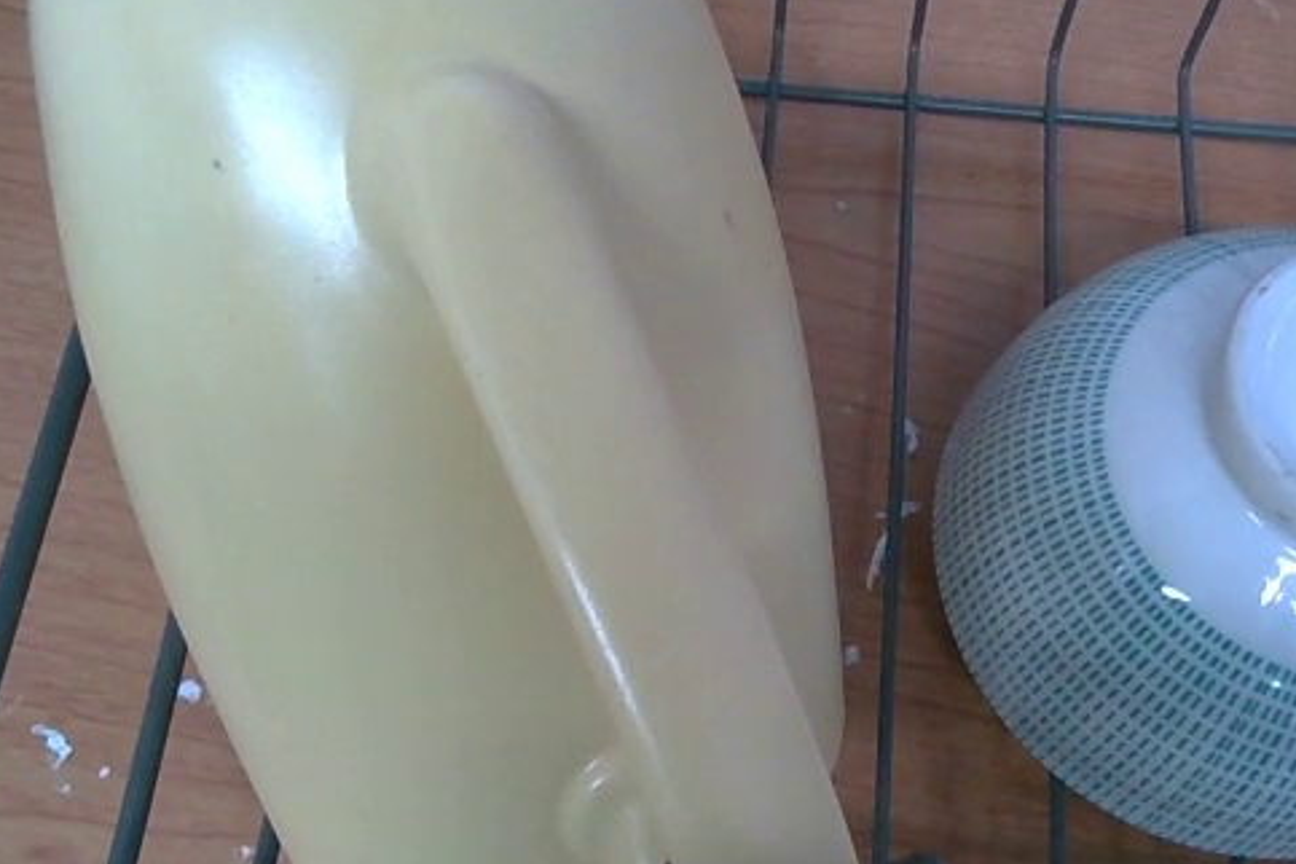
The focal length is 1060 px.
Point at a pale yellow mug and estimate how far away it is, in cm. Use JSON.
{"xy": [411, 414], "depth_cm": 8.7}
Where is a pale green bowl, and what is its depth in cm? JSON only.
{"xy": [1283, 559], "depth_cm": 14.3}
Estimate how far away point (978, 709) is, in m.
0.203
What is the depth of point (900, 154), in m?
0.240
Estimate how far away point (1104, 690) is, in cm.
15.9
